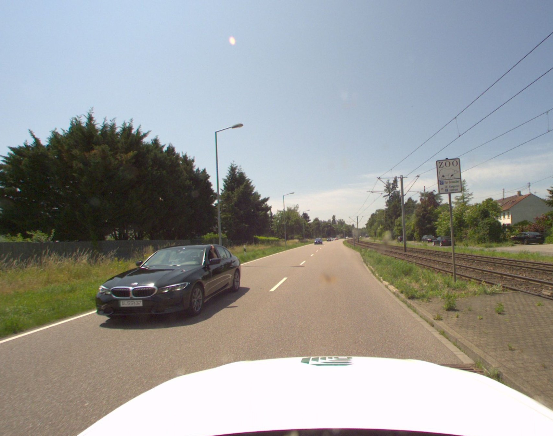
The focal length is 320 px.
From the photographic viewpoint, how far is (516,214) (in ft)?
207

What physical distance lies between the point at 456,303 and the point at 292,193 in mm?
43692

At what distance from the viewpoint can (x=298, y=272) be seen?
1409 cm

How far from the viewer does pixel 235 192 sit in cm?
6153

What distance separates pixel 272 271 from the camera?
600 inches

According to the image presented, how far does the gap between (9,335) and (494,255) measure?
2243 cm

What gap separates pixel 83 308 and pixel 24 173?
70.5 feet

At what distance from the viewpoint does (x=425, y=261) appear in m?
18.2

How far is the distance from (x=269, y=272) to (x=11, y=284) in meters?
8.69

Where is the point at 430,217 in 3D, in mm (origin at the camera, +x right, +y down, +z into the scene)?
(31497, -73, 60321)

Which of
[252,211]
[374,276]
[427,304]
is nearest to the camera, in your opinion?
[427,304]

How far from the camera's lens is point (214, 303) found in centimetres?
751

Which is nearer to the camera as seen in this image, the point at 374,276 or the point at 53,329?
the point at 53,329

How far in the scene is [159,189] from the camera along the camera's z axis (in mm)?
27014

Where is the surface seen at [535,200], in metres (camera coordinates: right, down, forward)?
(57.18, -4.03, 62.15)

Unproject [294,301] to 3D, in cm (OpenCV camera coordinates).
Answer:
(50, 205, 771)

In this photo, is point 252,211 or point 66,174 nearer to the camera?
point 66,174

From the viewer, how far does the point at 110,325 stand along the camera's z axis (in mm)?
6370

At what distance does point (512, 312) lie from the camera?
4.89 meters

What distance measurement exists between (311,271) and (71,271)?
948cm

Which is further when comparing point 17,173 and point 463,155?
point 17,173

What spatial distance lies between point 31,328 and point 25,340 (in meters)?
0.82

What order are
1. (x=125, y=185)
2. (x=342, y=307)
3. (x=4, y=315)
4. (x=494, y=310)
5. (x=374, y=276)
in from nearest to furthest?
1. (x=494, y=310)
2. (x=342, y=307)
3. (x=4, y=315)
4. (x=374, y=276)
5. (x=125, y=185)
